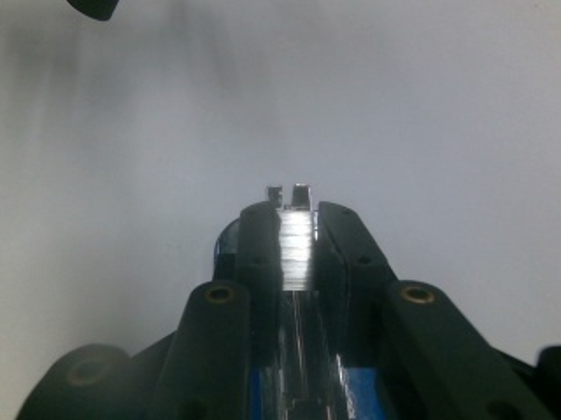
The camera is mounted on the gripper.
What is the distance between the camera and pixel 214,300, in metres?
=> 0.066 metres
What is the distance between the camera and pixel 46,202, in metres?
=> 0.171 metres
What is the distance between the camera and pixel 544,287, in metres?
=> 0.153 metres
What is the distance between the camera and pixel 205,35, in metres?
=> 0.235 metres
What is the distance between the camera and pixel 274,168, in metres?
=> 0.182 metres
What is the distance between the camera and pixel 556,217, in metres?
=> 0.169 metres
